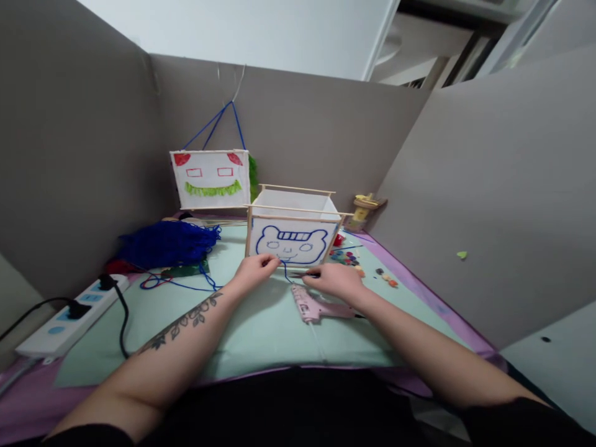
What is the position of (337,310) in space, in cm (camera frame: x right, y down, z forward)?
(7.5, 23.2, 40.5)

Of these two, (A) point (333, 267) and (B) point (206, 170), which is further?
(B) point (206, 170)

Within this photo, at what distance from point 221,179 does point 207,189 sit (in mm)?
54

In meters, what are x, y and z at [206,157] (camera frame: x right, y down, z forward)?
(-0.230, -0.223, 0.466)

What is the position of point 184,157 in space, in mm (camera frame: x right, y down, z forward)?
(-284, -222, 452)

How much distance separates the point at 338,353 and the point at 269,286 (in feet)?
0.645

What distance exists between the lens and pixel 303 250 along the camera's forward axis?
480mm

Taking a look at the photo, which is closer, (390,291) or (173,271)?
(173,271)

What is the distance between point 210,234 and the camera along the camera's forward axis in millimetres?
508

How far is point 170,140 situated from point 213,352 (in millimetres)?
714

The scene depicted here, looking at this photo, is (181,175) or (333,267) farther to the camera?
(181,175)

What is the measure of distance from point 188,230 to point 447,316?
654 mm

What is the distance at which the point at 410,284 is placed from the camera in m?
0.563

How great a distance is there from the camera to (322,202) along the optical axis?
612 mm

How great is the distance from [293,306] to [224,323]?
0.147 metres

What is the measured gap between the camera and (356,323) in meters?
0.391

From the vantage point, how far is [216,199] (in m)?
0.510

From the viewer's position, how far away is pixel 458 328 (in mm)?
455

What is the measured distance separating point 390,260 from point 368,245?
0.338 ft

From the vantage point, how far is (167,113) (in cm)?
51.9

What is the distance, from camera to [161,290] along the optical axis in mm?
364

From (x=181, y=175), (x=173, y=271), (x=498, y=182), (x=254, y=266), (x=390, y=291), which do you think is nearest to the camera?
(x=254, y=266)

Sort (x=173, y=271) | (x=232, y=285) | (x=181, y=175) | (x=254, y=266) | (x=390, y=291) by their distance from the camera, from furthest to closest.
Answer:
1. (x=390, y=291)
2. (x=181, y=175)
3. (x=173, y=271)
4. (x=254, y=266)
5. (x=232, y=285)
